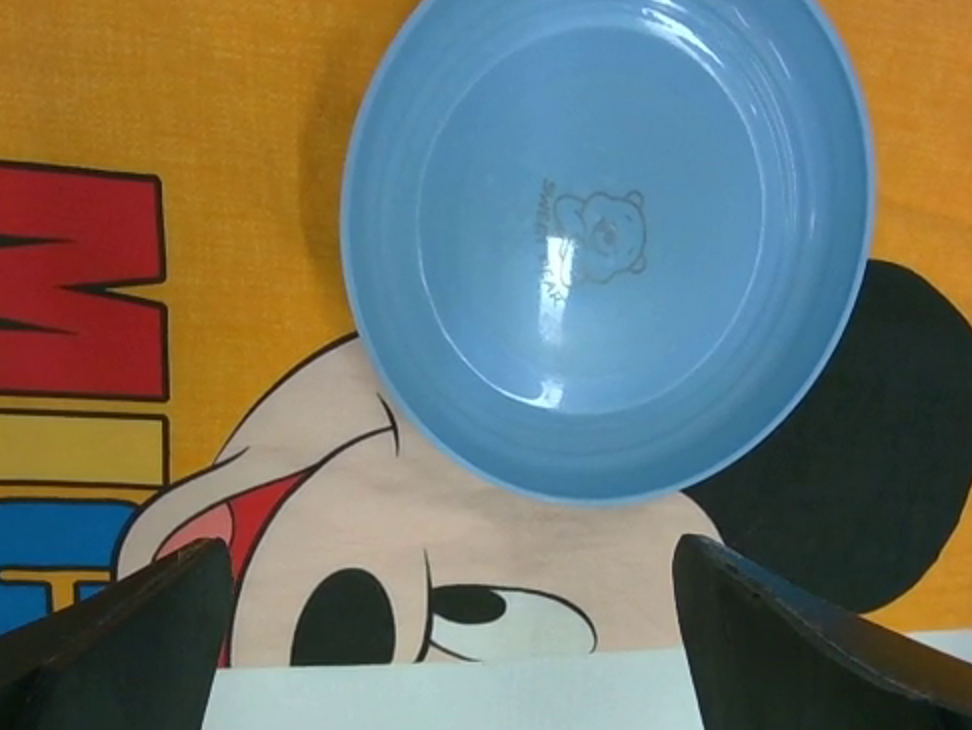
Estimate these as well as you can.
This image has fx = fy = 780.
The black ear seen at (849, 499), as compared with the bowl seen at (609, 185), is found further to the right in the image.
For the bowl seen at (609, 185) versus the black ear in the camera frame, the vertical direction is up.
